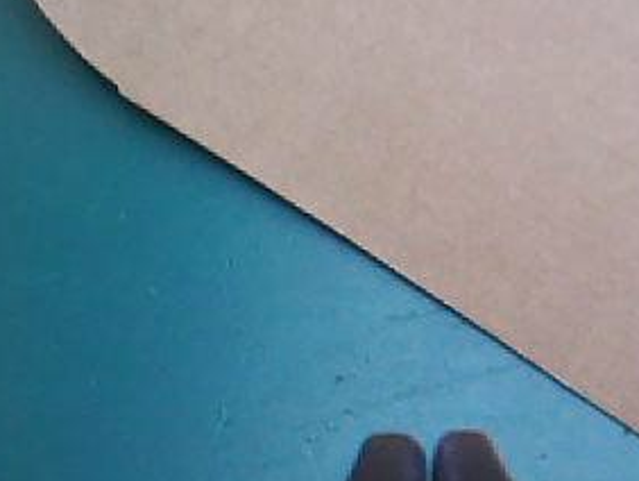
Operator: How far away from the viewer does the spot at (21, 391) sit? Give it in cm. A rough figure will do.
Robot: Somewhere near 27 centimetres.
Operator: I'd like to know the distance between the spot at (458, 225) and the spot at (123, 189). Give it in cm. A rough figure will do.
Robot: approx 9 centimetres
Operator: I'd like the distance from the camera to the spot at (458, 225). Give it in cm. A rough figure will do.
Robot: I'd say 27 centimetres.
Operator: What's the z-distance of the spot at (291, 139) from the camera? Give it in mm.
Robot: That's 288 millimetres.
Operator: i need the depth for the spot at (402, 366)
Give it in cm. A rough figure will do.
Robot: Depth: 26 centimetres.
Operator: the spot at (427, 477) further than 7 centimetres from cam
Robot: Yes
